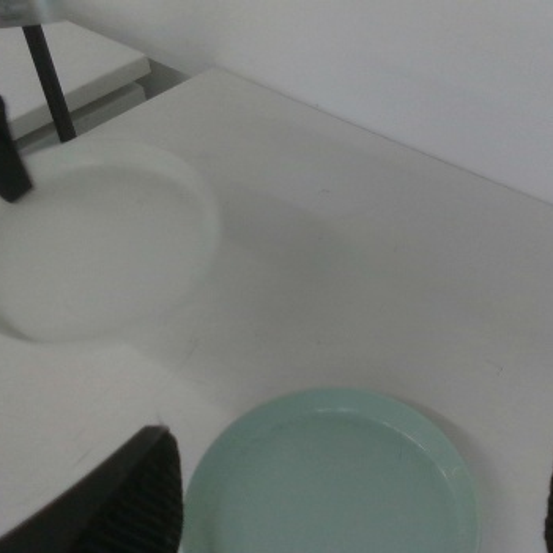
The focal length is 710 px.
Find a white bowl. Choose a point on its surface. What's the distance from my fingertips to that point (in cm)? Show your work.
Where the fingertips would meet: at (371, 473), depth ≈ 11.9 cm
White bowl: at (87, 237), depth ≈ 55.8 cm
Forward = object depth − fingertip depth = 55.8 − 11.9 = 43.9 cm
Right of the fingertips ≈ -19.7 cm
Down from the fingertips ≈ -6.8 cm
Straight-line distance = √(forward² + right² + down²) = √(43.9² + (-19.7)² + (-6.8)²) = 48.6 cm
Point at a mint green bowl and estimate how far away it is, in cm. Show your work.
Position in the image: (328, 481)
Opposite edges: (192, 477), (470, 477)
Size in the image = 470 − 192 = 278 px
Actual size ≈ 18.3 cm
Distance = focal length × actual size / size in the image = 710 × 18.3 / 278 = 46.7 cm
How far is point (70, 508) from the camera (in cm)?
8.7
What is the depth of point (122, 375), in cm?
55.9
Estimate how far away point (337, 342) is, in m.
0.567
